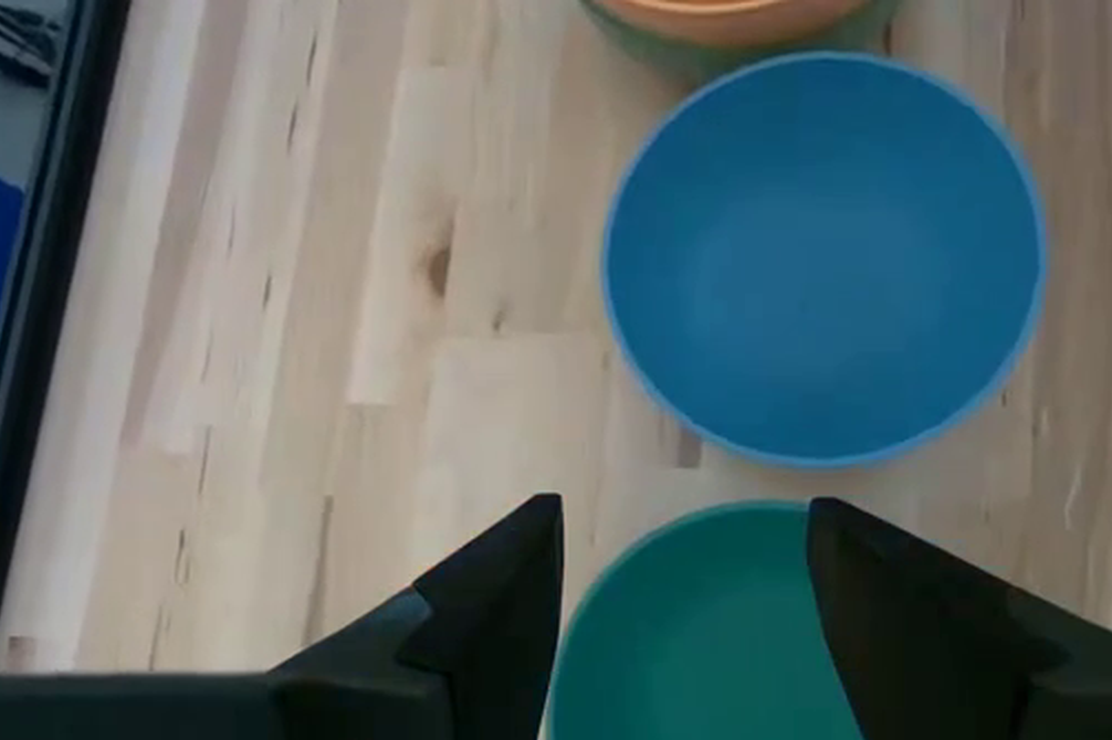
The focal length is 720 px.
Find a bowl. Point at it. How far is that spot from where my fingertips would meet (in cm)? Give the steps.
Where the fingertips would meet: at (693, 530), depth ≈ 11.0 cm
Bowl: at (825, 246), depth ≈ 30.6 cm
Forward = object depth − fingertip depth = 30.6 − 11.0 = 19.6 cm
Right of the fingertips ≈ 7.5 cm
Down from the fingertips ≈ -8.7 cm
Distance = √(forward² + right² + down²) = √(19.6² + 7.5² + (-8.7)²) = 22.7 cm
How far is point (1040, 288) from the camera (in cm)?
23.0
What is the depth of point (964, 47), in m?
0.319
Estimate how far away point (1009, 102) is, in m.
0.312
